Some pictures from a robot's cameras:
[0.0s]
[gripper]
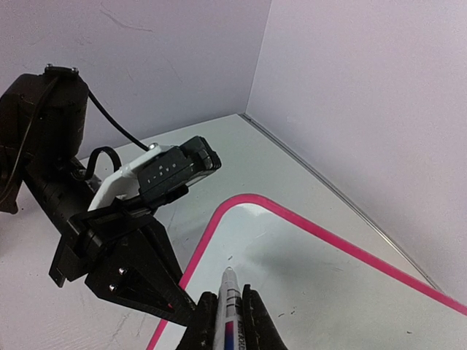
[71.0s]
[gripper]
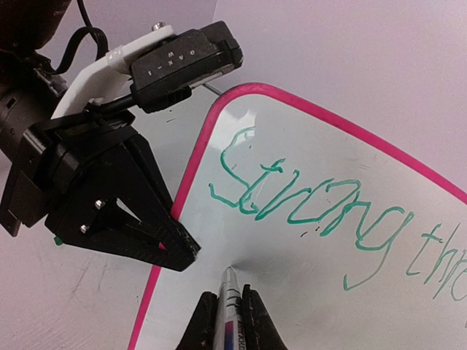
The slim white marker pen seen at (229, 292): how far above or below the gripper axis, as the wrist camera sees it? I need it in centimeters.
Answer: up: 0.6
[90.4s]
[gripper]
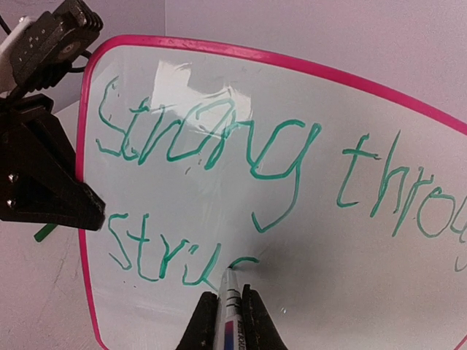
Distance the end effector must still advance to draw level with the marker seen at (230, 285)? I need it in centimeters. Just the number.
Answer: 0.9
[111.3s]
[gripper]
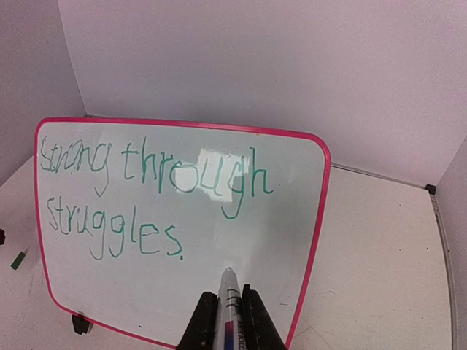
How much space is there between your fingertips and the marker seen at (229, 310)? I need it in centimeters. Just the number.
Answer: 1.7
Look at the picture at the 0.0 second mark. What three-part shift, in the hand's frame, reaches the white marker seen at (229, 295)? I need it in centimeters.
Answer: left: 0.2, up: 0.8, back: 0.3
